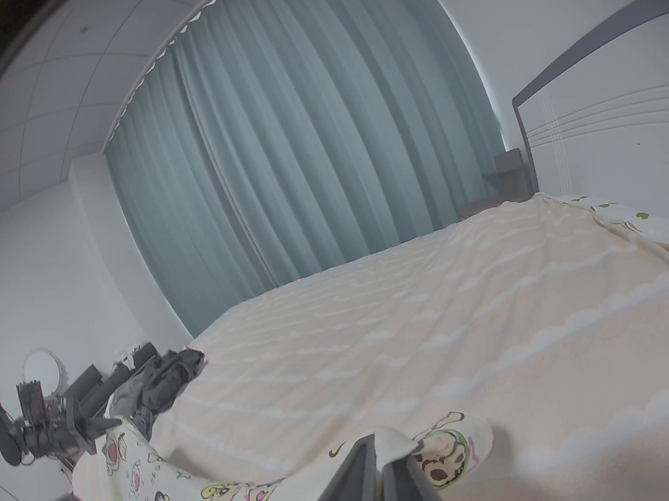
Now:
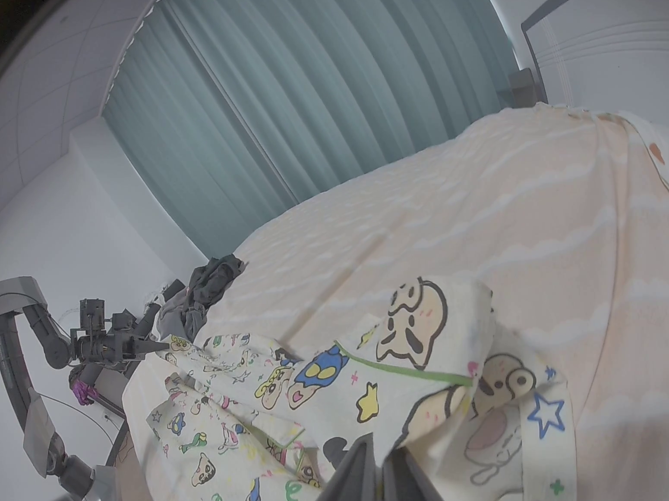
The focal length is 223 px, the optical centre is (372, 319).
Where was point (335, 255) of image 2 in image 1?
[284, 420]
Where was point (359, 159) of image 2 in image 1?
[341, 245]
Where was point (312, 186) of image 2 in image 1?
[292, 269]
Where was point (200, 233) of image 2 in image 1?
[178, 298]
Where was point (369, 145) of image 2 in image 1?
[352, 232]
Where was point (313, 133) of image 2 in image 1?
[296, 214]
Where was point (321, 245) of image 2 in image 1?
[274, 386]
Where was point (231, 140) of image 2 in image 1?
[216, 210]
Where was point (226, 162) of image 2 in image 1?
[209, 232]
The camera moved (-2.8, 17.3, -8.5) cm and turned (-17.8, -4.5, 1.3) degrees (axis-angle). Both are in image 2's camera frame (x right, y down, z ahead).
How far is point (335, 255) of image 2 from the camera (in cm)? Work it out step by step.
Same point in image 1: (284, 420)
Lens distortion: too large to triangulate
Estimated depth ≈ 41.5 cm
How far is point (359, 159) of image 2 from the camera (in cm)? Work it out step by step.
Same point in image 1: (341, 245)
Lens distortion: too large to triangulate
Estimated depth ≈ 127.1 cm
